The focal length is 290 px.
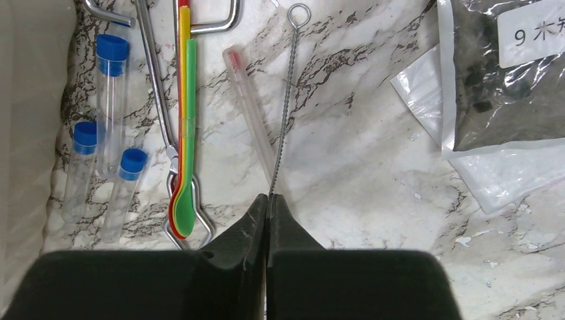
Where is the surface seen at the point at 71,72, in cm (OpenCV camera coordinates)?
(-11.5, -4.9, 15.3)

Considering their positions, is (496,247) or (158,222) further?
(158,222)

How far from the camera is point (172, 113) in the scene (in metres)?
0.158

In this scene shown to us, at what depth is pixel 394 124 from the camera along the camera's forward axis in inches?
5.60

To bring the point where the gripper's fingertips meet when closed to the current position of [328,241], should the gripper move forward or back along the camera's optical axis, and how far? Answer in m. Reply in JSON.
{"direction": "forward", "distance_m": 0.037}

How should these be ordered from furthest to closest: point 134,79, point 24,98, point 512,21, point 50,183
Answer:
point 50,183 > point 134,79 > point 24,98 > point 512,21

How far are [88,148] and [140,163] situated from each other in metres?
0.031

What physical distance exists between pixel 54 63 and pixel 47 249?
0.179 m

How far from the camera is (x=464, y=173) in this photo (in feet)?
0.482

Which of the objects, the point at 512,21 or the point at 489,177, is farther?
the point at 489,177

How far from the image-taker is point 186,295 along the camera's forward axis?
0.031 meters

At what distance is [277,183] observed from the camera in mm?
170

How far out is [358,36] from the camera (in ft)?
0.412

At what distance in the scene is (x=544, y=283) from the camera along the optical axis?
177mm

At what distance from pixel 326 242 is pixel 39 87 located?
17.3cm

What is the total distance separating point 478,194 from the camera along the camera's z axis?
152 mm

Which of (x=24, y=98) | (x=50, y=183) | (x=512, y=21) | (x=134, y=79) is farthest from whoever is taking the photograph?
(x=50, y=183)

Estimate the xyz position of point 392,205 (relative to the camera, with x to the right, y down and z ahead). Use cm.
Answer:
(6.2, 2.4, 16.6)

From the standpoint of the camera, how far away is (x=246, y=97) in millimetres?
147

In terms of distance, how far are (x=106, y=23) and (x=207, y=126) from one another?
0.068 m

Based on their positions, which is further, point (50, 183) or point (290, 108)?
point (50, 183)

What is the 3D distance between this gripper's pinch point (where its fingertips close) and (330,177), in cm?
3.7

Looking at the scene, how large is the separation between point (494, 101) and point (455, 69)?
0.022 m

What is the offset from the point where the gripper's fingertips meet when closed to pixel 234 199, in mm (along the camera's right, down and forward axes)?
(-24, 4, 32)

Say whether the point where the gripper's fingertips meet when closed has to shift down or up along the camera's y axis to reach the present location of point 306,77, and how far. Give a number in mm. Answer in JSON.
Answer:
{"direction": "up", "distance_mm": 60}

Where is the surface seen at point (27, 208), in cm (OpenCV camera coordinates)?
(-15.6, 2.7, 17.3)

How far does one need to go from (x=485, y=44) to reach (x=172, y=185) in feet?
0.565
